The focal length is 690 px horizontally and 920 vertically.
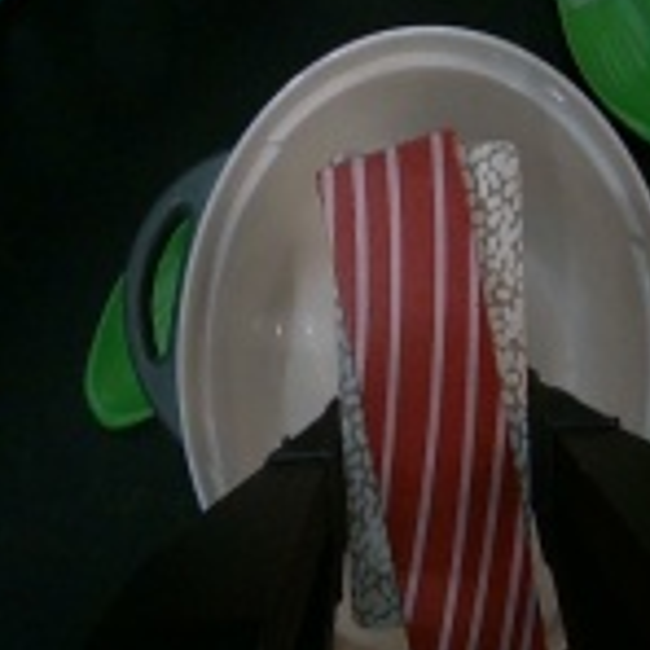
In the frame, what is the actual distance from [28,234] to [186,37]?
6.5cm

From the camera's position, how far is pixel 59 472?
0.694ft

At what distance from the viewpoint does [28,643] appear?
0.209m

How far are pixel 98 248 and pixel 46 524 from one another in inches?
2.44

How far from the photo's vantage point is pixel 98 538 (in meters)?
0.208

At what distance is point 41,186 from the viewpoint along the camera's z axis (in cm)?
21.9

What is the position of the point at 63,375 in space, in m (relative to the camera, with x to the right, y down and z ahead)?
(-0.076, 0.011, 0.213)

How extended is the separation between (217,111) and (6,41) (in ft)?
0.223

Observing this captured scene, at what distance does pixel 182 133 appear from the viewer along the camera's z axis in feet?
0.702

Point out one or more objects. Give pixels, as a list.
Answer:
- salmon sushi [428, 322]
- white pot [261, 208]

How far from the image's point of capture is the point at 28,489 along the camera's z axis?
21.2cm

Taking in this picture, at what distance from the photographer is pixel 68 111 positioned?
219 mm

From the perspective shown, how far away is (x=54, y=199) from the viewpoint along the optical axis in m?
0.218

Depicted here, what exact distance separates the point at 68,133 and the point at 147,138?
2.4 cm

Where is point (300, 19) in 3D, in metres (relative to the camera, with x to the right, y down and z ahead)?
(-0.007, -0.070, 0.212)
